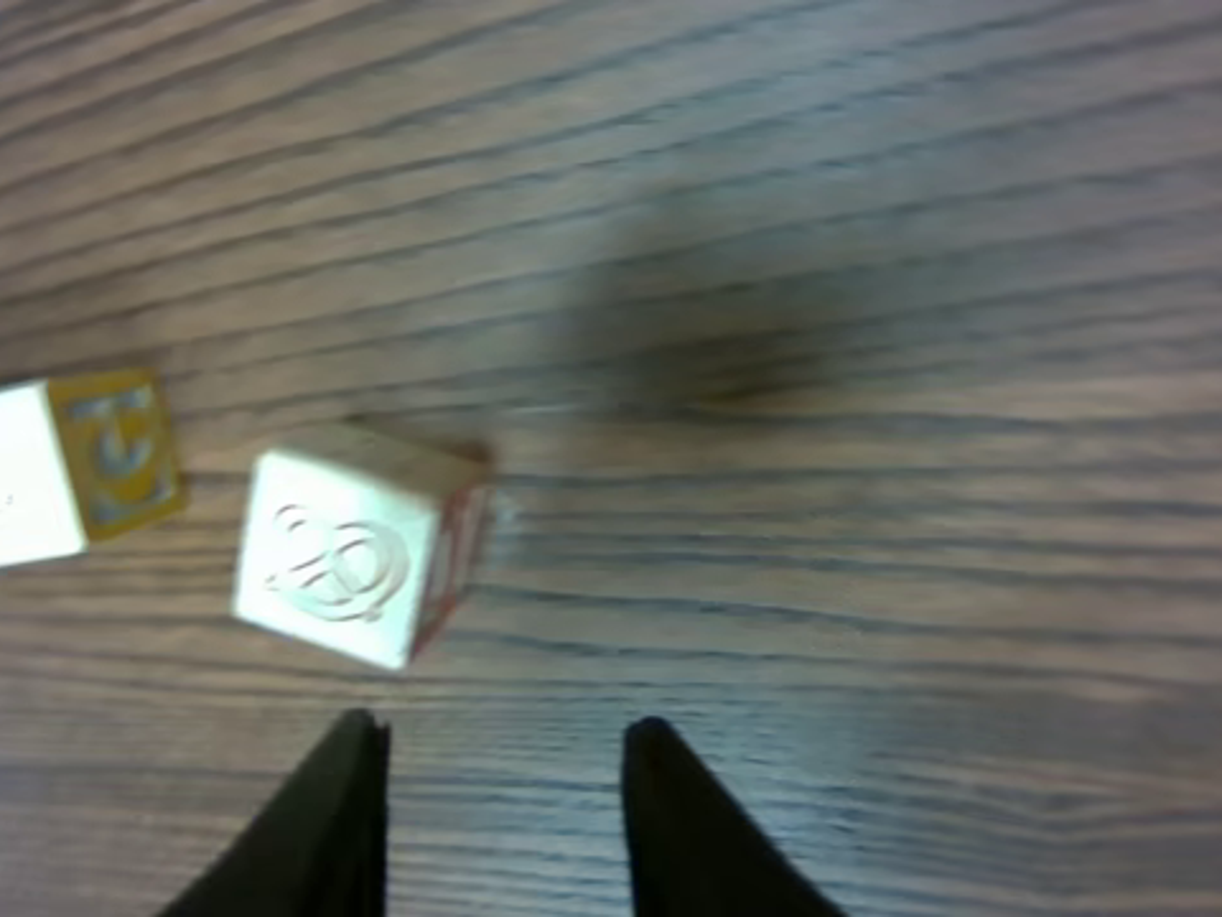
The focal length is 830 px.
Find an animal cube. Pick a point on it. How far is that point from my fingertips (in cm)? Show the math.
Where the fingertips would meet: pixel (527, 759), depth ≈ 9.5 cm
Animal cube: pixel (42, 457), depth ≈ 13.7 cm
Ahead = object depth − fingertip depth = 13.7 − 9.5 = 4.2 cm
Right of the fingertips ≈ -8.1 cm
Down from the fingertips ≈ -3.5 cm
Distance = √(ahead² + right² + down²) = √(4.2² + (-8.1)² + (-3.5)²) = 9.8 cm
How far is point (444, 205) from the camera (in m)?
0.146
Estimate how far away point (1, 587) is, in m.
0.182
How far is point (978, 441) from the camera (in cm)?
13.4
